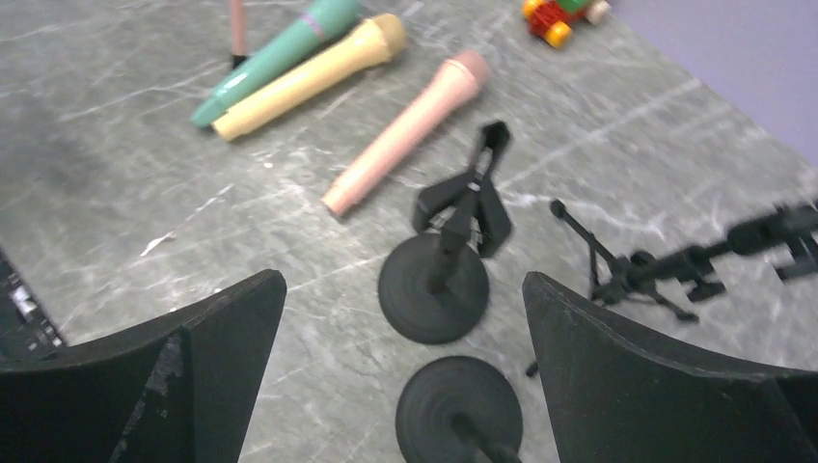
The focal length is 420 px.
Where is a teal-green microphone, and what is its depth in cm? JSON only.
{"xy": [328, 19], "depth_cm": 47.3}
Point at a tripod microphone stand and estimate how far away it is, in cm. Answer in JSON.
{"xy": [785, 227], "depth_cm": 19.9}
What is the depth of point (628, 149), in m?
0.474
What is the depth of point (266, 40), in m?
0.507
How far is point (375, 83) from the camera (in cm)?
49.2
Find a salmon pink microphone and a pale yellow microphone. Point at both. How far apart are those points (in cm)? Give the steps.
Salmon pink microphone: pixel (461, 76), depth: about 44.6 cm
Pale yellow microphone: pixel (368, 48), depth: about 46.2 cm
Gap across the image: about 10.8 cm
Depth gap = 46.2 - 44.6 = 1.6 cm
Straight-line distance = sqrt(gap across the image^2 + depth gap^2) = sqrt(10.8^2 + 1.6^2) = 10.9 cm
